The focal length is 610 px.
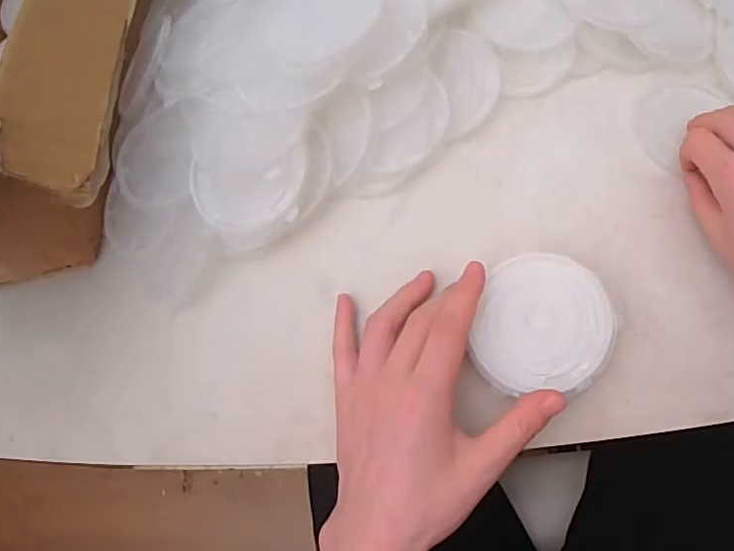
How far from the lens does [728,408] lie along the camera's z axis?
33.3 cm

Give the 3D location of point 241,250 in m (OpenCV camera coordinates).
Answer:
(-0.089, -0.017, 0.419)

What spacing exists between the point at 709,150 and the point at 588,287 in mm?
119

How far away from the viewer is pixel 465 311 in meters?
0.349

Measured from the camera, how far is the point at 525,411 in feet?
1.067

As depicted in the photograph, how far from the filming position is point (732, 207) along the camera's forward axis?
0.310m

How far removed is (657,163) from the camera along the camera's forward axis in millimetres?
396

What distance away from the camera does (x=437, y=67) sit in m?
0.421

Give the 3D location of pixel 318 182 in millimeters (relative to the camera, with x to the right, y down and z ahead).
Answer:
(-35, -62, 415)

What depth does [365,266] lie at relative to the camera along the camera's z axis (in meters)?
0.419

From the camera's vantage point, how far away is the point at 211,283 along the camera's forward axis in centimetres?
42.9

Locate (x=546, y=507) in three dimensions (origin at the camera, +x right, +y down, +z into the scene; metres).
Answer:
(0.182, 0.251, 0.598)

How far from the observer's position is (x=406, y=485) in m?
0.315
